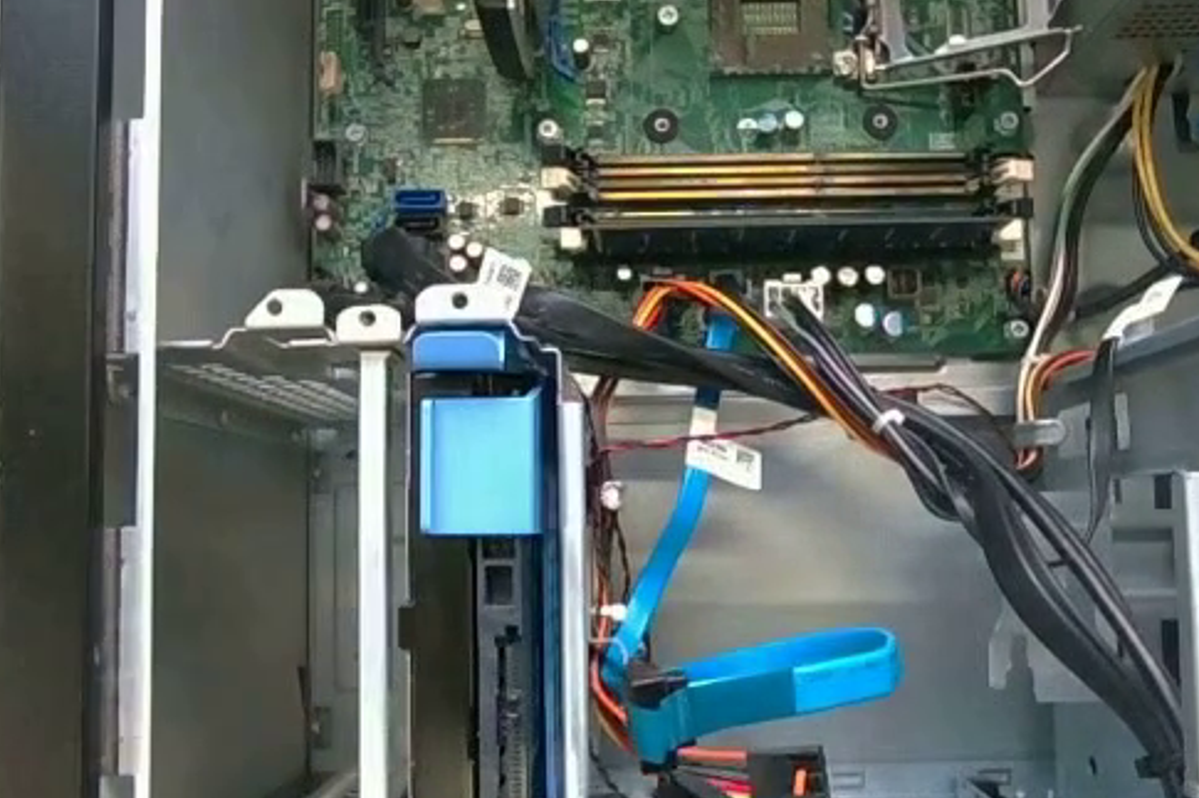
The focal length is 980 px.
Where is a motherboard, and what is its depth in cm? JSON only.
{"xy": [601, 72], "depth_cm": 33.8}
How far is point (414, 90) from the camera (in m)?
0.337
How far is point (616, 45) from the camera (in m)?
0.338
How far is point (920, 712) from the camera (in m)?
0.340
